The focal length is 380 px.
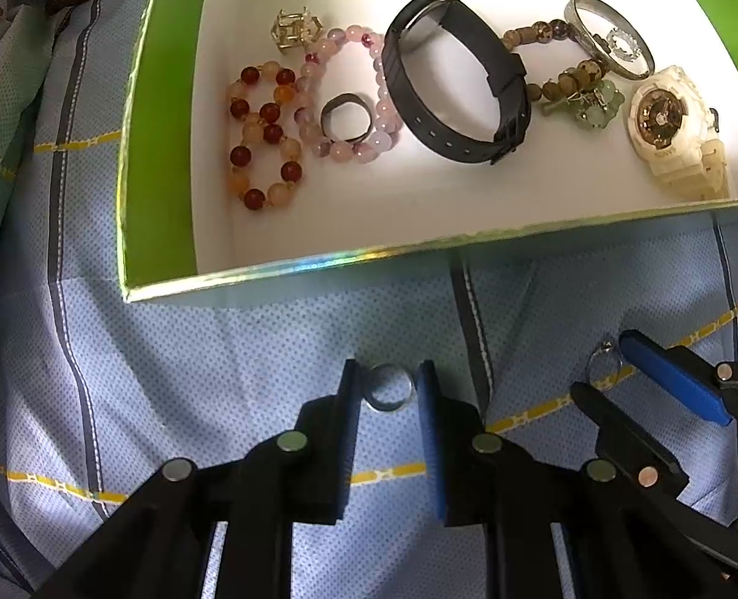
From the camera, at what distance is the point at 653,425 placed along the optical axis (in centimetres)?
13.1

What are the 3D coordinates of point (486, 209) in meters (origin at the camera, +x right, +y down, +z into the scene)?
(0.044, -0.033, 0.134)

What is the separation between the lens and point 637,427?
101mm

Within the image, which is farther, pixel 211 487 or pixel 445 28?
pixel 445 28

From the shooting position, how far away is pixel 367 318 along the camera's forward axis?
13.3cm

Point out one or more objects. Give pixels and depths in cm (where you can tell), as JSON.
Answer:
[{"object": "white watch", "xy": [670, 131], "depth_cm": 11.0}, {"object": "dark ring", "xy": [346, 118]}, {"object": "thin ring", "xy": [601, 359]}, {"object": "red bead bracelet", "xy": [263, 144]}, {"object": "pink bead bracelet", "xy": [354, 152]}, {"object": "silver bangle", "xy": [608, 33]}]

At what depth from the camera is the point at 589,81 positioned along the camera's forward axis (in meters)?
0.124

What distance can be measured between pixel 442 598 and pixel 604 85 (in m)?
0.244

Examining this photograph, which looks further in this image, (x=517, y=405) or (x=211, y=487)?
(x=517, y=405)

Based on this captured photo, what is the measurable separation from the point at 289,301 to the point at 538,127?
124 millimetres

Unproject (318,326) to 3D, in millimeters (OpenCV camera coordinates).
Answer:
(-18, 10, 132)

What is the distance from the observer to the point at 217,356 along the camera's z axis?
13.0 centimetres

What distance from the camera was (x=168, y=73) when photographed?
77 mm

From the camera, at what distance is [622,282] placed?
13.6 cm

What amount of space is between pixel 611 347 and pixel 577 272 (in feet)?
0.118

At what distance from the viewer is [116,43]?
0.131 m

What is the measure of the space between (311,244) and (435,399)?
68 millimetres
